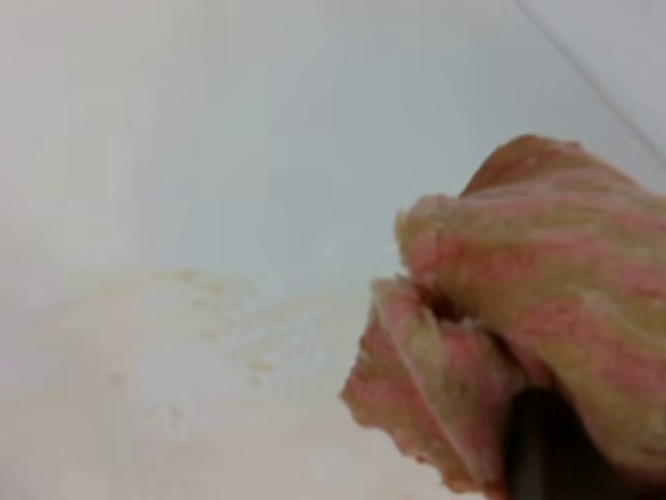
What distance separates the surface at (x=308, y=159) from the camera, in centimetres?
around 33.9 cm
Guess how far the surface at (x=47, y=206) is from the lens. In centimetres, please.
around 31.0 cm
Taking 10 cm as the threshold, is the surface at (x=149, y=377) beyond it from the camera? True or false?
true
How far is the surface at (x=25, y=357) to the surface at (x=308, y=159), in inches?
around 6.7 in
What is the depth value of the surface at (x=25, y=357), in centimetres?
around 29.7 cm
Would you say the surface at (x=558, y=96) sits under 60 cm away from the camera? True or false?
true
